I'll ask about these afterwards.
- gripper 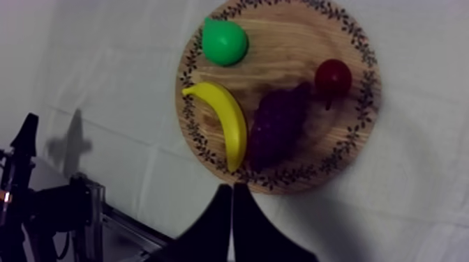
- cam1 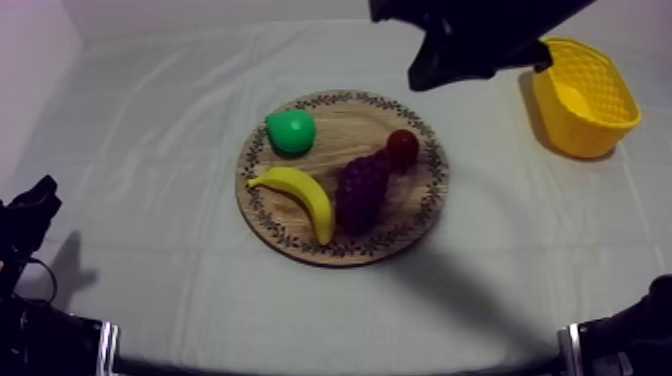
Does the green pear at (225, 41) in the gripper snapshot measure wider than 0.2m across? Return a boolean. false
